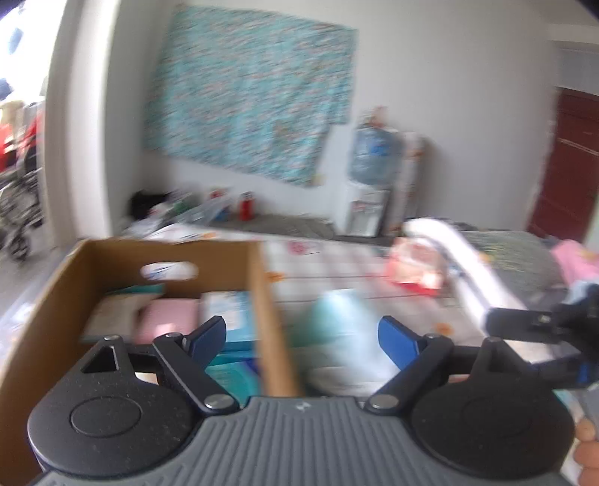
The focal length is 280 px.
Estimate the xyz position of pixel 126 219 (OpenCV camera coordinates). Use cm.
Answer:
(-106.7, -19.5, 144.4)

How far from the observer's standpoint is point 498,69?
1.52 meters

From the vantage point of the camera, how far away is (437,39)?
142.0cm

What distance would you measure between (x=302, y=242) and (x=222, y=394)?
0.62 metres

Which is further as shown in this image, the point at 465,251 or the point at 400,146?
the point at 400,146

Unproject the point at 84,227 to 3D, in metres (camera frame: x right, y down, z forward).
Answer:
(-1.230, -0.137, 1.216)

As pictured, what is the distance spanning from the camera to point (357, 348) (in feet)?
0.94

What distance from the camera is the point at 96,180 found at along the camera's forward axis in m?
1.11

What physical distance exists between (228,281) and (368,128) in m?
1.49

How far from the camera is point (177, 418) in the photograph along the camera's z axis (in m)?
0.05

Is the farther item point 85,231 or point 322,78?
point 322,78

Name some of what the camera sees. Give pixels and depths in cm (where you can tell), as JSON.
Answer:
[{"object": "cardboard box", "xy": [267, 300]}, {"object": "blue-white packet", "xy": [228, 307], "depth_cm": 41.6}, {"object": "floral bed sheet", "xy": [337, 265], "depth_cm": 61.1}]

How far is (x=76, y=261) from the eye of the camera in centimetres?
30.1

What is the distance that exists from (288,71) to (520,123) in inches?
82.19

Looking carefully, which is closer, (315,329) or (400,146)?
(315,329)

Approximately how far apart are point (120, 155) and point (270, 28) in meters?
1.19

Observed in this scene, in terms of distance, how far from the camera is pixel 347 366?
0.911 feet

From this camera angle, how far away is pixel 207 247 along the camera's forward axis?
1.313ft
